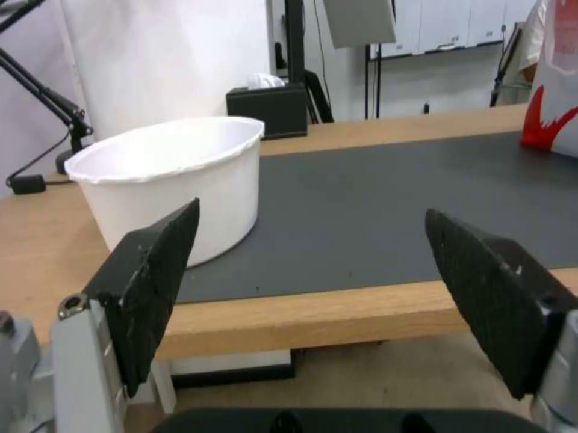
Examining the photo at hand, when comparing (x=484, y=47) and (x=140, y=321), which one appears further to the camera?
(x=484, y=47)

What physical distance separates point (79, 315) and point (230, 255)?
0.267 meters

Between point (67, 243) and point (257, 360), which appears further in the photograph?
point (257, 360)

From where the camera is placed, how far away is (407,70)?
2.956m

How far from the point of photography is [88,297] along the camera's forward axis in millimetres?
76

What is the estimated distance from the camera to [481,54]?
2910mm

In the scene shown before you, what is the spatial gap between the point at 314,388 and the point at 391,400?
0.286 meters

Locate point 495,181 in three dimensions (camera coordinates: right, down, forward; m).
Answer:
(0.310, -0.039, 0.431)

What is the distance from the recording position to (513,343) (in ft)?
0.262

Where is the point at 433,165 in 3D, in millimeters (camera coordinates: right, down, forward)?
(254, -67, 506)

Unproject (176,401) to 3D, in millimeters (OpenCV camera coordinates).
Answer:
(-438, 552, 1153)

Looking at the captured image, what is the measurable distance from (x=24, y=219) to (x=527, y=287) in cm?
63.7

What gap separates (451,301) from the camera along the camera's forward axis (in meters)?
0.255

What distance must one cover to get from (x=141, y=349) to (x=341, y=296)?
0.690ft

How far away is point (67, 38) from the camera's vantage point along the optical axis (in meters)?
0.771

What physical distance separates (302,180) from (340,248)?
0.614 ft

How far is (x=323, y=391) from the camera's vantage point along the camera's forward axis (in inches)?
44.47

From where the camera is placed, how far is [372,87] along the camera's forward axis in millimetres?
2934

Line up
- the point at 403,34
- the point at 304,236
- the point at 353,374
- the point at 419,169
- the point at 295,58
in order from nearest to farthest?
the point at 304,236 → the point at 419,169 → the point at 295,58 → the point at 353,374 → the point at 403,34

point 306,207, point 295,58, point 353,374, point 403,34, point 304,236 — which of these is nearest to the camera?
point 304,236

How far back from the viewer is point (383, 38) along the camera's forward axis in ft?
5.832

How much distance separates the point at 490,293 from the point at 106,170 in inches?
16.77

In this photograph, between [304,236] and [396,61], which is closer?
[304,236]
